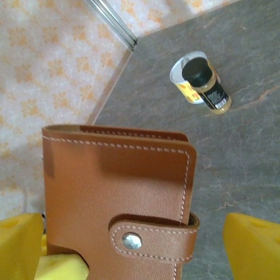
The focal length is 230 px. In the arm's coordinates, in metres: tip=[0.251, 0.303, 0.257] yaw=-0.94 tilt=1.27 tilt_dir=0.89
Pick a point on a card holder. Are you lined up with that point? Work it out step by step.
Card holder: pixel (119, 187)
Where the gripper would land if lowered straight down: (170, 239)
Gap right in the image ≈ -0.009 m
Gap up in the image ≈ 0.020 m
Image right, in the arm's axes = (cos(yaw), sin(yaw)) = (cos(-0.94), sin(-0.94)) = (0.590, -0.808)
Image up, in the arm's axes = (-sin(yaw), cos(yaw)) = (0.808, 0.590)
Move = gap right × image right + gap up × image up = -0.009 × (0.590, -0.808) + 0.020 × (0.808, 0.590) = (0.011, 0.019) m
Target = tip + move = (0.251, 0.303) + (0.011, 0.019) = (0.262, 0.322) m
Length of the move = √(0.011² + 0.019²) = 0.022 m
Lined up (within 0.02 m)? 0.022 ≥ 0.02, so no
